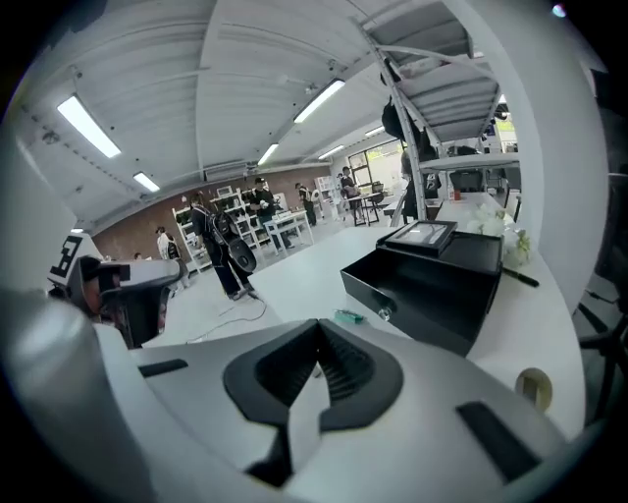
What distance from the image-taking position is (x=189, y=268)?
3.607 meters

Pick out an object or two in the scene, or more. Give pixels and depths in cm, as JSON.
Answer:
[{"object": "box", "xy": [432, 279], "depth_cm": 22.8}, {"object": "clip", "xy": [348, 317], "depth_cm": 22.6}]

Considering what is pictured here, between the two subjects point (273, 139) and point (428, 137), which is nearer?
point (428, 137)

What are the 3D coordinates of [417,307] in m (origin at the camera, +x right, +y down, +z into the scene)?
(0.172, 0.104, 0.218)

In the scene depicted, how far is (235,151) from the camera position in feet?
10.679

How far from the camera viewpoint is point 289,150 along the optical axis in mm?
4341

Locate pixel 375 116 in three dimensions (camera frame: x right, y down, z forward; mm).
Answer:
(1460, -3351, 2907)

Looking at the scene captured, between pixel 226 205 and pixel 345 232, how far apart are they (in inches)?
179.38

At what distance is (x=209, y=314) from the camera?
5.336 feet

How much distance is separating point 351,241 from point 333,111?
3.664 meters

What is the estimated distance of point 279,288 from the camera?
40.0 centimetres

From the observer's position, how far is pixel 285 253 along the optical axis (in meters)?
2.856

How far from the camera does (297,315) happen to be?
27.8cm

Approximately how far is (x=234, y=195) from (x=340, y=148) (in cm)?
376.0

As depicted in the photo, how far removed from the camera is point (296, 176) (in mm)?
4981

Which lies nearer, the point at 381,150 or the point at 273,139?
the point at 273,139

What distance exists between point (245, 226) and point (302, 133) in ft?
10.579

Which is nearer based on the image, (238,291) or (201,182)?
(238,291)
